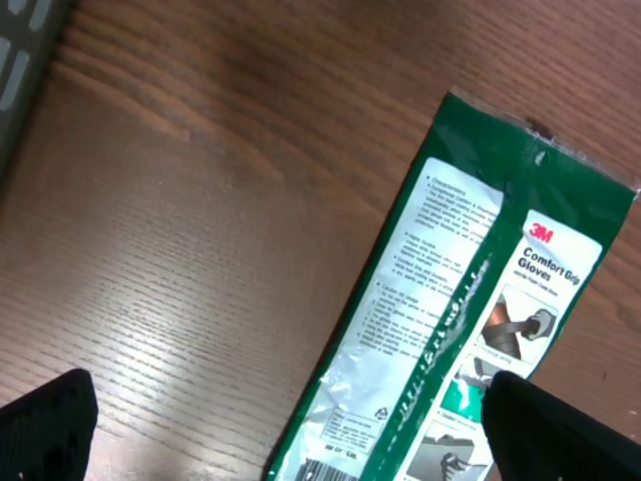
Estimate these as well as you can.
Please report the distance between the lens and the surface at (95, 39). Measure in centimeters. 22.2cm.
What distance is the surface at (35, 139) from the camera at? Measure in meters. 0.222m.
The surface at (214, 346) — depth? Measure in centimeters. 25.6cm.
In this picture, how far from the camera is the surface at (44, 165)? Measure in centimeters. 22.4cm.
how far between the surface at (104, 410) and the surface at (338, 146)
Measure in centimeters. 21.0cm.
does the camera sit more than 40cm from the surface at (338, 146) No.
